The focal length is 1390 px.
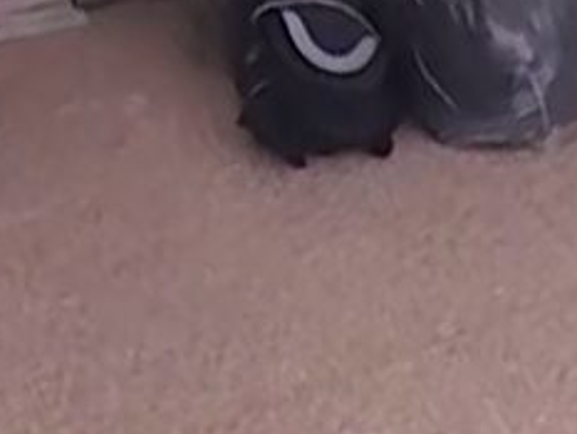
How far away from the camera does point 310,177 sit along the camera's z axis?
162.3 centimetres

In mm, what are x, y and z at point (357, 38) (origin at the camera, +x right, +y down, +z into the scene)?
(81, -207, 1614)

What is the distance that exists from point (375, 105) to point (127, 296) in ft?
1.29

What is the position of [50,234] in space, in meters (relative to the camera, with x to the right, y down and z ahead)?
(-0.259, 0.019, 1.539)

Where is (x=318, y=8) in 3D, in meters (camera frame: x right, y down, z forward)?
(0.035, -0.240, 1.610)

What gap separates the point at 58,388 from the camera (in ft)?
4.39

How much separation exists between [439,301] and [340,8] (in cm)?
38.2

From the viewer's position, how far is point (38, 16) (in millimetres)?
1813

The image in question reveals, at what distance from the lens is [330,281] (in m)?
1.46

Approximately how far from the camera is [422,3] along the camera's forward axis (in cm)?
159.8

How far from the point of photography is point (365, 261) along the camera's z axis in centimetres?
149.3

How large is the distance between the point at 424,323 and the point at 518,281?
12.5 cm

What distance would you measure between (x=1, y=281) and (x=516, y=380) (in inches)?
21.40

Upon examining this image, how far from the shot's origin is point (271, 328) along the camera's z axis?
137.3cm

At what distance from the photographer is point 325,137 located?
5.369ft

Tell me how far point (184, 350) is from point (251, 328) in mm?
69

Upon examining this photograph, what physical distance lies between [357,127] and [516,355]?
378 millimetres

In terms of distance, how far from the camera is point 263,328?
4.493 ft
